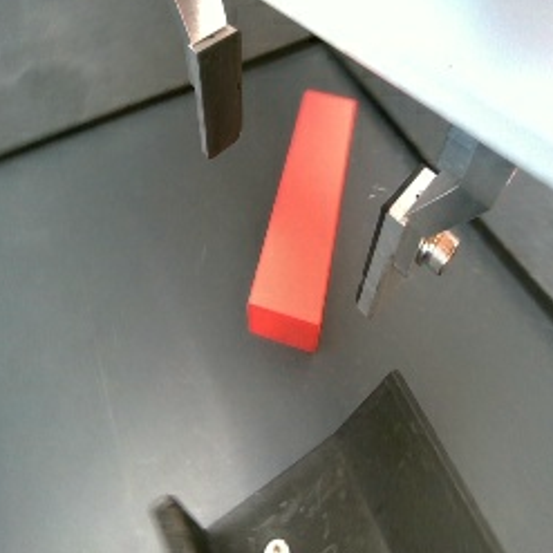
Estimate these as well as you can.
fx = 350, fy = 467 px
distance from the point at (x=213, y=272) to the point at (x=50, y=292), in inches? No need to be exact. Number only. 4
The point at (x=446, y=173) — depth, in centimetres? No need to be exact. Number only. 10
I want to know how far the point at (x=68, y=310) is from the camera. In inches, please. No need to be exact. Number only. 8
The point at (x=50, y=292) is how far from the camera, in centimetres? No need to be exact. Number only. 22
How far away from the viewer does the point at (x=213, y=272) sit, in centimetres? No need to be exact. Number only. 23
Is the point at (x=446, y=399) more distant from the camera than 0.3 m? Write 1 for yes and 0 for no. 0
